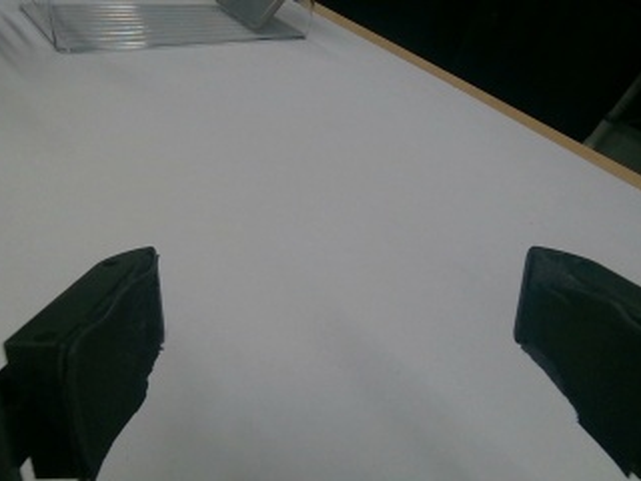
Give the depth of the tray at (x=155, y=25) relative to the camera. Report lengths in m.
0.378 m

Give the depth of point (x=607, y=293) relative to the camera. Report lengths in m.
0.076 m

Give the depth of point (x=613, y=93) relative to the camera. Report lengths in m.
1.448 m

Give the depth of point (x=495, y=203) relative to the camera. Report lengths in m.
0.308 m

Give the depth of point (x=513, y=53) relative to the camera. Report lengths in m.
1.609 m

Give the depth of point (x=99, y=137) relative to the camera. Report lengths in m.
0.248 m

